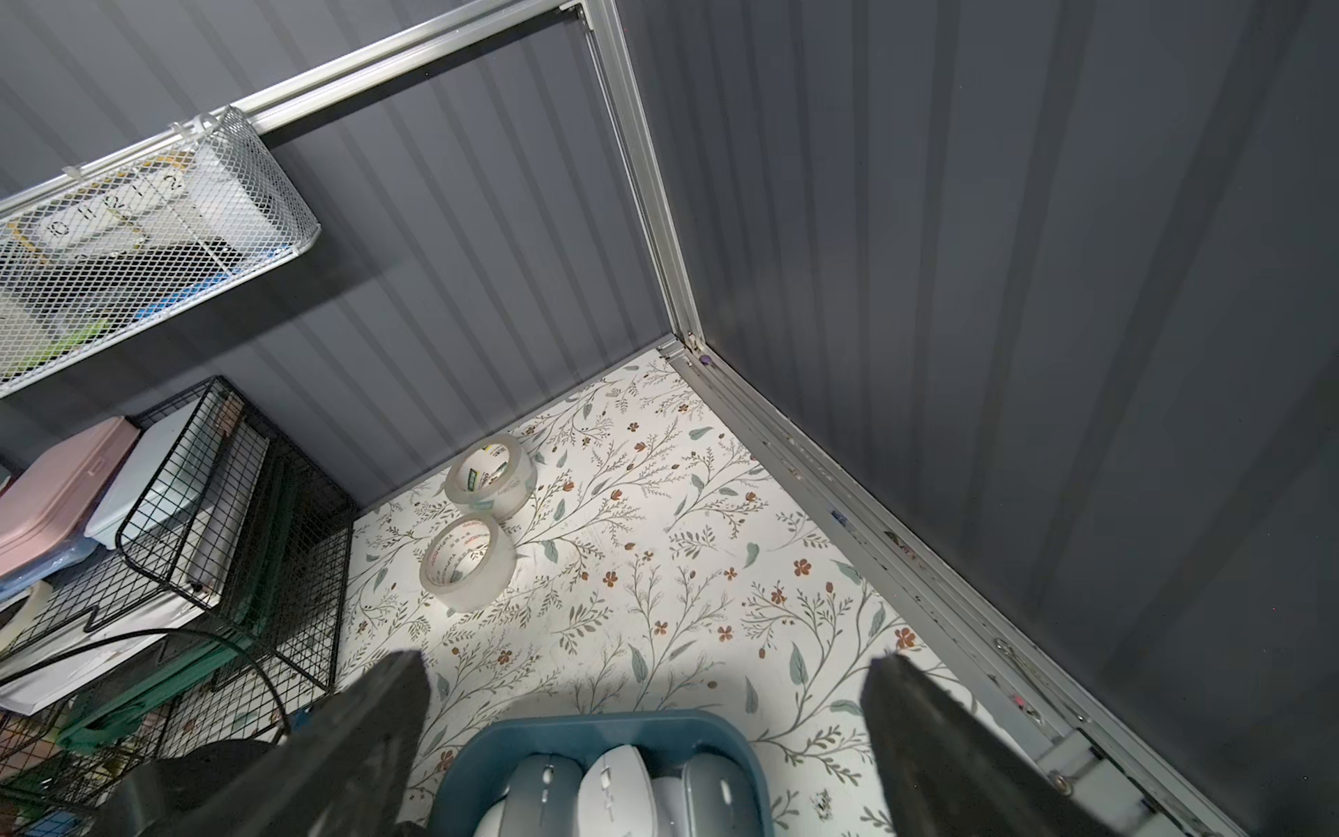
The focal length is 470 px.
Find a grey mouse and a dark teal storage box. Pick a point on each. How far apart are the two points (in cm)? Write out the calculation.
Grey mouse: at (718, 789), depth ≈ 31.7 cm
Dark teal storage box: at (681, 734), depth ≈ 34.5 cm
Gap across the image ≈ 2.9 cm
Depth gap = 34.5 - 31.7 = 2.8 cm
Straight-line distance = sqrt(gap across the image^2 + depth gap^2) = sqrt(2.9^2 + 2.8^2) = 4.0 cm
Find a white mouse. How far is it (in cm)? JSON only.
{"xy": [616, 803], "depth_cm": 31.9}
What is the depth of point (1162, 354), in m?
0.210
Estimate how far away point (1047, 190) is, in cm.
22.1
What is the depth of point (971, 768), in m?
0.070
